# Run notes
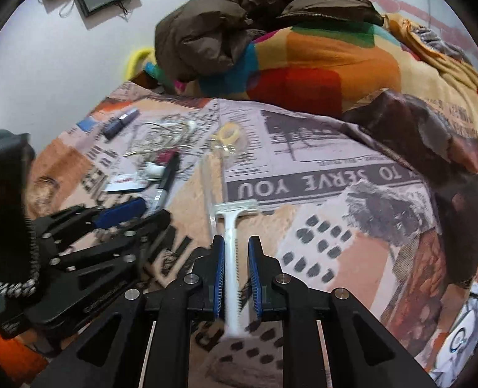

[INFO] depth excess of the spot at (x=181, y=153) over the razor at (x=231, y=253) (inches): 3.5
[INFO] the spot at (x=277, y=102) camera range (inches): 11.4
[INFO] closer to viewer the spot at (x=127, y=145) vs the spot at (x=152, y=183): spot at (x=152, y=183)
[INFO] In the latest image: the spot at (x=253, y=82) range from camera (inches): 11.7
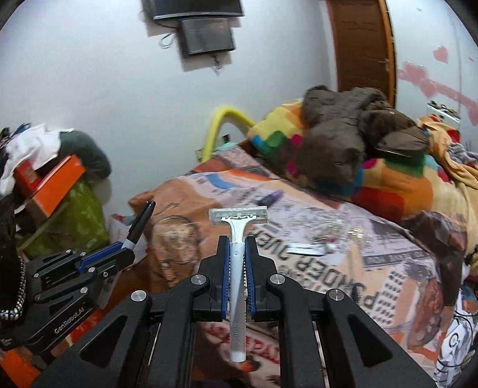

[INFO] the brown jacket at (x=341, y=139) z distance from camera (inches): 16.5
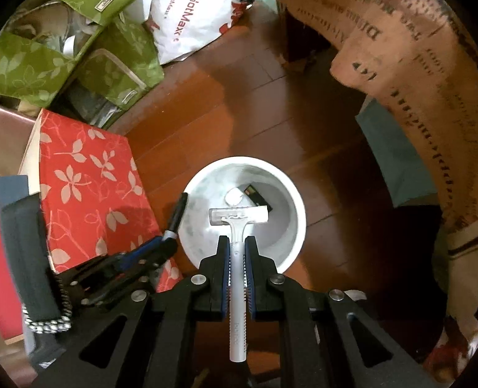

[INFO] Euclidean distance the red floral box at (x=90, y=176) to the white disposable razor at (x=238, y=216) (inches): 14.9
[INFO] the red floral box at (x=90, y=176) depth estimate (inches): 12.7
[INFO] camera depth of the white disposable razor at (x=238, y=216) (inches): 5.1
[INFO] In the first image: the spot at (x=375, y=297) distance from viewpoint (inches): 3.8
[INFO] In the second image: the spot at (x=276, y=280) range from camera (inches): 3.0
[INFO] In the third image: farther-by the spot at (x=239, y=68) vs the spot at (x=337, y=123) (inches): 2.6
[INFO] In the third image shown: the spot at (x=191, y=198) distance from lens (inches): 11.2
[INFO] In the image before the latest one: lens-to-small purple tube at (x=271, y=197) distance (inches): 20.0
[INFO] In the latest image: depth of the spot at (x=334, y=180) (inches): 15.3
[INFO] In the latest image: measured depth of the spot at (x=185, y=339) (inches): 1.8
